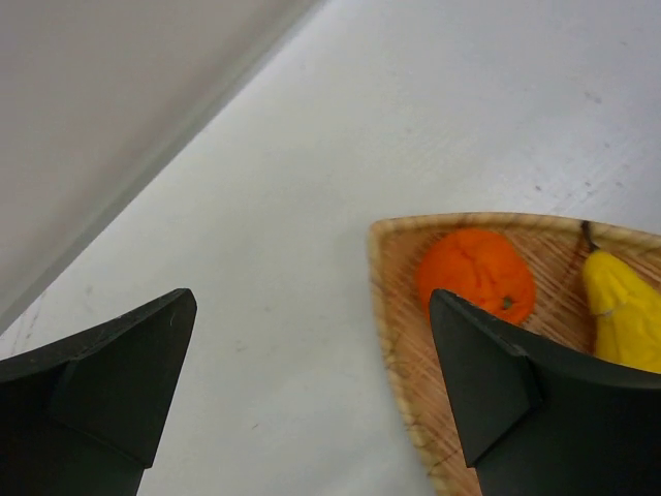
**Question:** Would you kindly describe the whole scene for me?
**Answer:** A shallow tan basket with a woven-looking rim sits on a flat surface and is only partly in view. Inside it are a round orange item that looks like a fruit and a yellow item with a dark stem. Two dark gripper fingers reach in from the lower part of the picture.

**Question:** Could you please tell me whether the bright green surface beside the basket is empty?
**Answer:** The surface is actually whitish, and it looks empty.

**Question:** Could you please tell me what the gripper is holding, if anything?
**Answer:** The gripper doesn't appear to be holding anything between its fingers.

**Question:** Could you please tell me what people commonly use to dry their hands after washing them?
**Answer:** A towel.

**Question:** What depth would a depth sensor at the camera report for the orange seen at x=475, y=275?
**Answer:** About 216 mm

